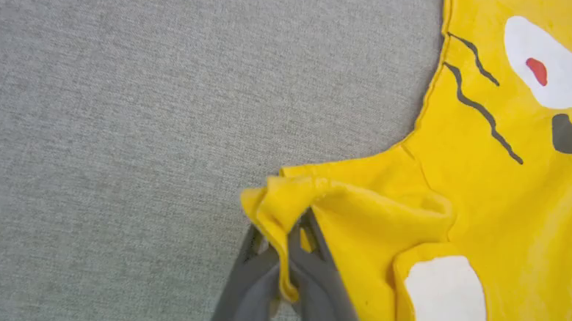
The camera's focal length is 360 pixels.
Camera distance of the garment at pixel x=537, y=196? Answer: Looking through the camera, the garment at pixel x=537, y=196 is about 0.224 metres away.
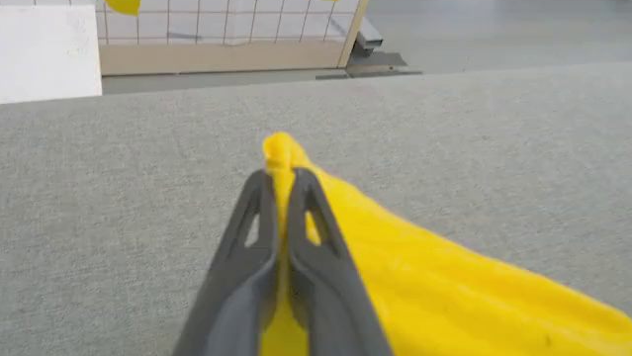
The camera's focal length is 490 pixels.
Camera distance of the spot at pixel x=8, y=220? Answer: Looking through the camera, the spot at pixel x=8, y=220 is about 0.210 metres away.
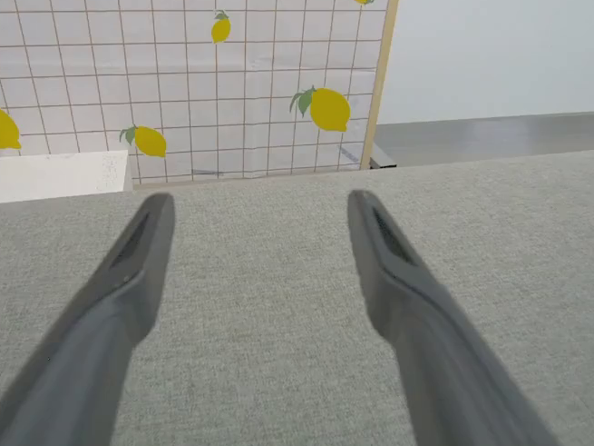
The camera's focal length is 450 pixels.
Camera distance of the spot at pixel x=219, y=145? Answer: Looking through the camera, the spot at pixel x=219, y=145 is about 0.814 metres away.
